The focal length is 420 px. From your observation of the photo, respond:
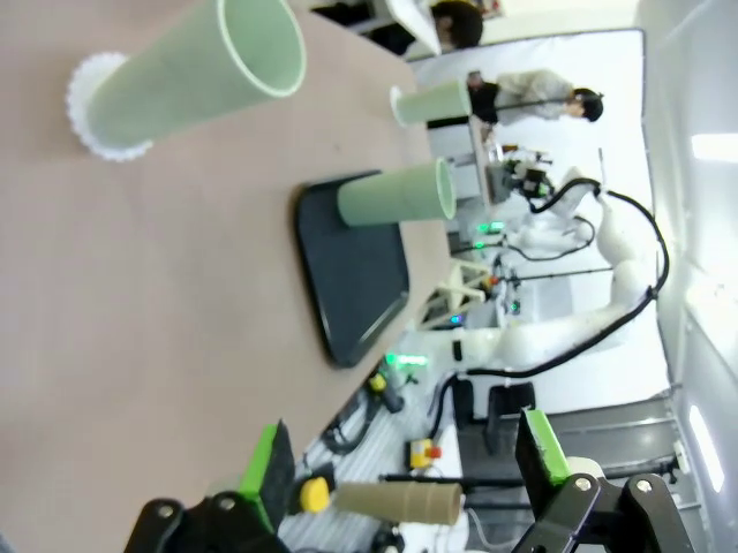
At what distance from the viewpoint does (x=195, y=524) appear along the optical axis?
0.268 ft

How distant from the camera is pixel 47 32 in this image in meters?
0.211

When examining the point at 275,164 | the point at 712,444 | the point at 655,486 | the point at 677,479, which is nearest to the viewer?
the point at 655,486

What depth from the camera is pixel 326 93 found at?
0.620m

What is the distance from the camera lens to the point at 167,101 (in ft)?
0.758

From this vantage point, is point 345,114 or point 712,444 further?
point 712,444

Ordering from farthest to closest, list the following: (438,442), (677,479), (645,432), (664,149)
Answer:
(645,432)
(664,149)
(438,442)
(677,479)

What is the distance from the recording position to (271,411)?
440 millimetres

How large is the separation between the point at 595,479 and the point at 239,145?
0.444 m

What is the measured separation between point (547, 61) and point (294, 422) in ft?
9.847

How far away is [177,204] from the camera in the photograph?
1.141ft

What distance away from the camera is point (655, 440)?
3.393m

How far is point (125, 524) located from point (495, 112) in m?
2.577

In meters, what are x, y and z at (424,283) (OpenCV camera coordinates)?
(0.130, 0.000, 0.977)

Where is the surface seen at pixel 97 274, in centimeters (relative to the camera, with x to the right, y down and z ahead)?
(-20.3, -0.7, 26.9)

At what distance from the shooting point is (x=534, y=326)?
989 mm

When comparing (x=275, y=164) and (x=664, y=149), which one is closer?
(x=275, y=164)

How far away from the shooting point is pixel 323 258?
56.8cm

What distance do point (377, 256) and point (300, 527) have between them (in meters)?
0.516

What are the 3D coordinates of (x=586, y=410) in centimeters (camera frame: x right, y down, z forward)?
(214.2, 125.3, 365.0)

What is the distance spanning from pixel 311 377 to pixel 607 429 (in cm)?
429.1

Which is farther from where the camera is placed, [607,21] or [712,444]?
[607,21]

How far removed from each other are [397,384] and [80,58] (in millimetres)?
1006
